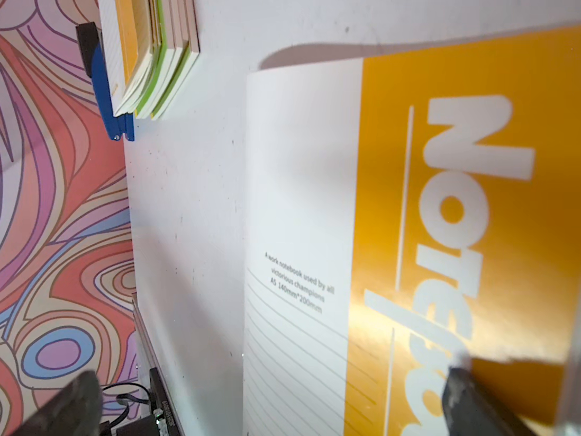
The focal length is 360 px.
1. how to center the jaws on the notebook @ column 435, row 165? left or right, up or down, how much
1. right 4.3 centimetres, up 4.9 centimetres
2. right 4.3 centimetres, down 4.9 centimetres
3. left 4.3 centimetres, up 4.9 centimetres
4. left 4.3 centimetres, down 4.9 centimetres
1. right 4.3 centimetres, up 4.9 centimetres
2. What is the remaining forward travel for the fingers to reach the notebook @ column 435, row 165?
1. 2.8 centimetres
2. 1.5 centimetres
1. 2.8 centimetres
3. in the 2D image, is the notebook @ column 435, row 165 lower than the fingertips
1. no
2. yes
1. no
